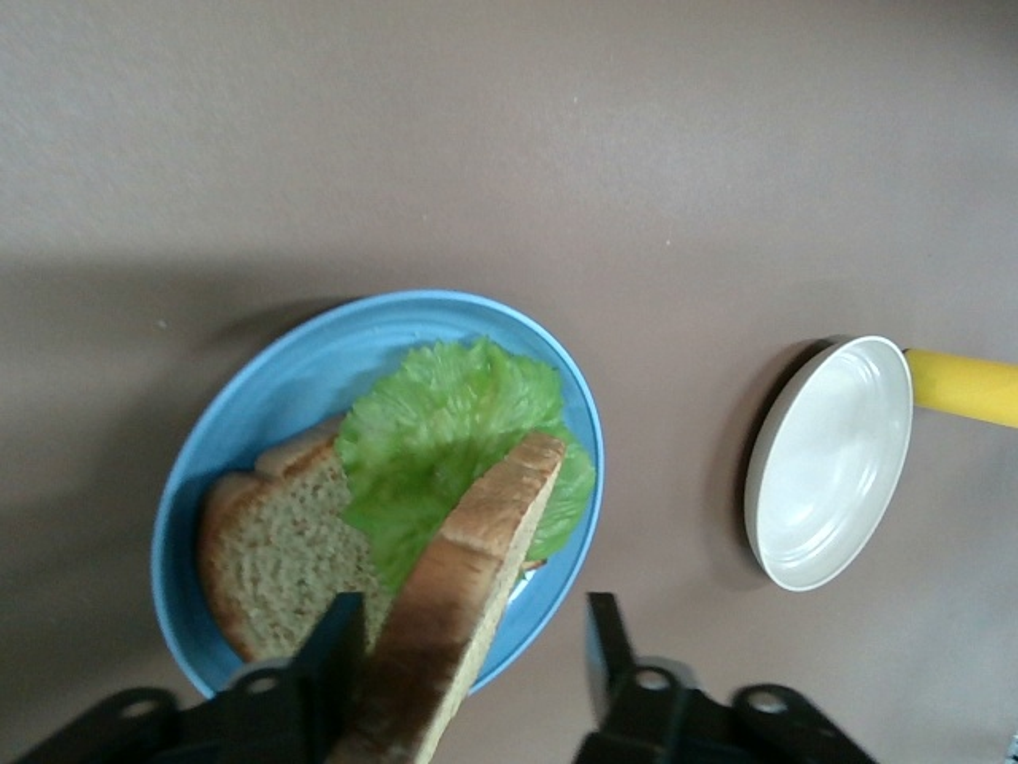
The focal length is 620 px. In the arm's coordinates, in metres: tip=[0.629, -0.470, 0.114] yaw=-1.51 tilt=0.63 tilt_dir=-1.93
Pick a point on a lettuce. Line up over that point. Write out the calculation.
Lettuce: pixel (438, 454)
Spot straight below the gripper: (352, 486)
Offset right in the image ~ 0.035 m
Offset up in the image ~ 0.006 m
Image right, in the arm's axes = (cos(yaw), sin(yaw)) = (cos(-1.51), sin(-1.51)) = (0.061, -0.998)
Image up, in the arm's axes = (-sin(yaw), cos(yaw)) = (0.998, 0.061)
Move = offset right * image right + offset up * image up = 0.035 * (0.061, -0.998) + 0.006 * (0.998, 0.061) = (0.008, -0.035) m
New position = tip + move = (0.629, -0.470) + (0.008, -0.035) = (0.637, -0.505) m
Length of the move = sqrt(0.008**2 + (-0.035)**2) = 0.036 m
Already lined up (within 0.02 m)? 0.036 >= 0.02, so no
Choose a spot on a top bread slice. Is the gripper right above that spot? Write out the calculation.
Top bread slice: pixel (454, 615)
Spot straight below the gripper: (352, 486)
Offset right in the image ~ -0.015 m (measured in the arm's xy plane; from this camera angle, the point appears right of the landing spot)
Offset up in the image ~ 0.019 m (measured in the arm's xy plane; from this camera angle, the point appears below the landing spot)
Image right, in the arm's axes = (cos(yaw), sin(yaw)) = (cos(-1.51), sin(-1.51)) = (0.061, -0.998)
Image up, in the arm's axes = (-sin(yaw), cos(yaw)) = (0.998, 0.061)
Move = offset right * image right + offset up * image up = -0.015 * (0.061, -0.998) + 0.019 * (0.998, 0.061) = (0.018, 0.016) m
New position = tip + move = (0.629, -0.470) + (0.018, 0.016) = (0.647, -0.454) m
Length of the move = sqrt(0.018**2 + 0.016**2) = 0.024 m
Lined up (within 0.02 m)? 0.024 >= 0.02, so no
